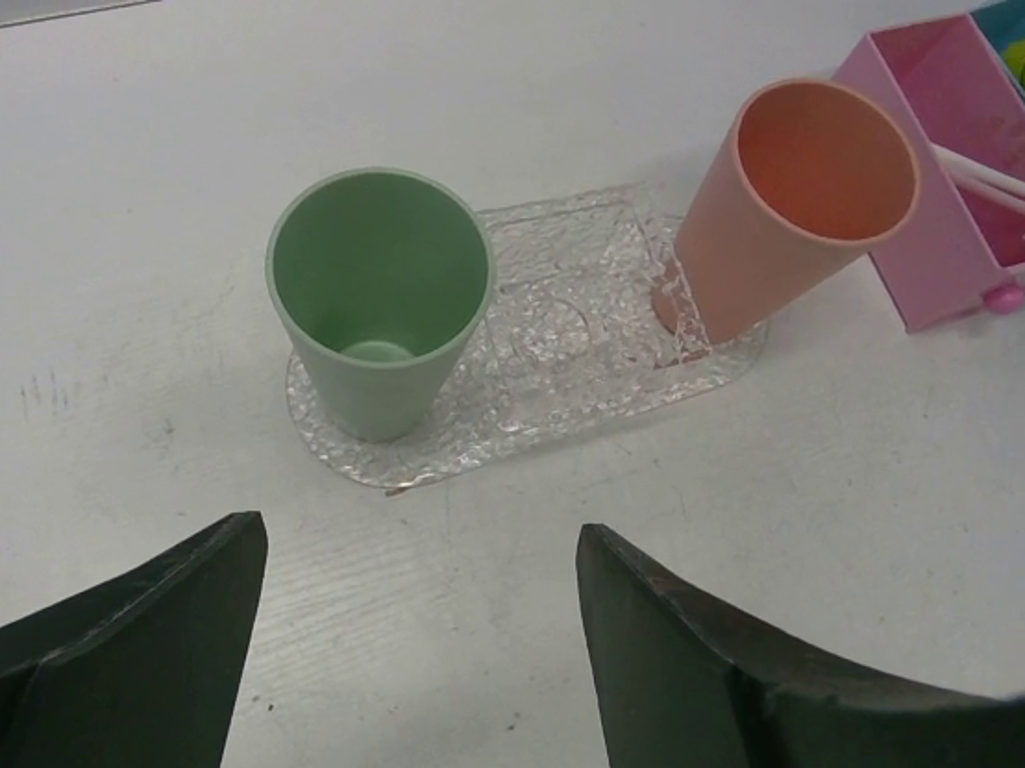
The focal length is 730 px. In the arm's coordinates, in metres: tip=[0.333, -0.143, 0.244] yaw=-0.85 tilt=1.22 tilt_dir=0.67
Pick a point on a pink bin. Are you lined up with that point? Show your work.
Pink bin: pixel (957, 260)
Going straight down, the gripper lands at: (383, 633)
Gap right in the picture ≈ 0.312 m
Gap up in the picture ≈ 0.204 m
Picture right, in the arm's axes = (cos(yaw), sin(yaw)) = (cos(-0.85), sin(-0.85)) = (0.660, -0.751)
Picture up, in the arm's axes = (-sin(yaw), cos(yaw)) = (0.751, 0.660)
Move = gap right × picture right + gap up × picture up = 0.312 × (0.660, -0.751) + 0.204 × (0.751, 0.660) = (0.359, -0.100) m
Goal = tip + move = (0.333, -0.143) + (0.359, -0.100) = (0.692, -0.243) m
Distance to move = √(0.359² + (-0.100)²) = 0.373 m
Lined up (within 0.02 m)? 0.373 ≥ 0.02, so no
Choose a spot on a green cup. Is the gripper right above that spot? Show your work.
Green cup: pixel (378, 263)
Going straight down, the gripper lands at: (383, 633)
Gap right in the picture ≈ -0.011 m
Gap up in the picture ≈ 0.160 m
Picture right, in the arm's axes = (cos(yaw), sin(yaw)) = (cos(-0.85), sin(-0.85)) = (0.660, -0.751)
Picture up, in the arm's axes = (-sin(yaw), cos(yaw)) = (0.751, 0.660)
Move = gap right × picture right + gap up × picture up = -0.011 × (0.660, -0.751) + 0.160 × (0.751, 0.660) = (0.113, 0.114) m
Goal = tip + move = (0.333, -0.143) + (0.113, 0.114) = (0.446, -0.029) m
Distance to move = √(0.113² + 0.114²) = 0.161 m
Lined up (within 0.02 m)? 0.161 ≥ 0.02, so no
